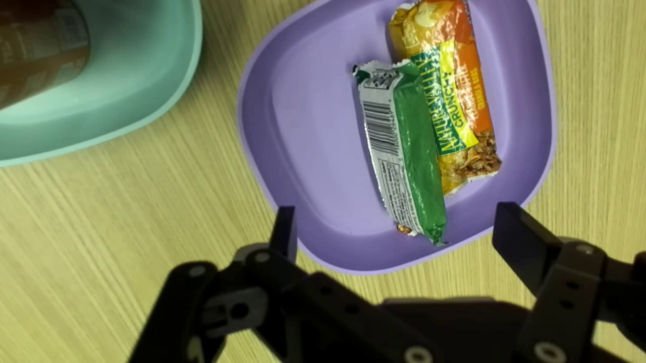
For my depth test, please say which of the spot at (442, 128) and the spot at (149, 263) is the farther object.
the spot at (149, 263)
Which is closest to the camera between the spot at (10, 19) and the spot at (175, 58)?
the spot at (10, 19)
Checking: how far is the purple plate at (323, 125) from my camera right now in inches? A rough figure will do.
10 inches
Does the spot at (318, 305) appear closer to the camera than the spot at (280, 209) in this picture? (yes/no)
yes
